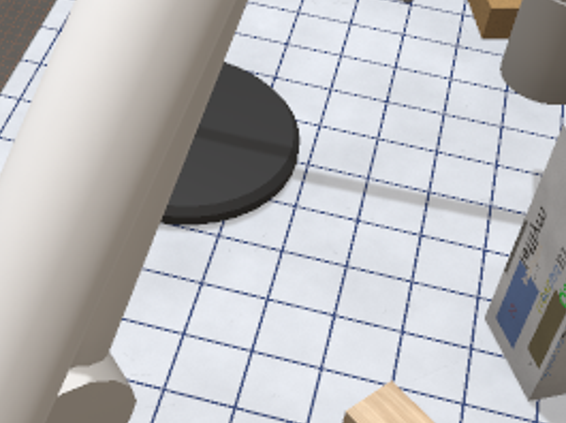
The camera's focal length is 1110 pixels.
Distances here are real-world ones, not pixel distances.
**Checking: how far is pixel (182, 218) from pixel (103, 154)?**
It comes to 38.4 cm.

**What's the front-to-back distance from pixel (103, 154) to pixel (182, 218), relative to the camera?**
About 38.3 cm further away.

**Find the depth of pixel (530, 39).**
Around 83.8 cm.

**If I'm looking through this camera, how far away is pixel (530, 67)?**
The camera is 84.9 cm from pixel (530, 67).

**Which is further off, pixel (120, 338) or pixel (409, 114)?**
I think pixel (409, 114).

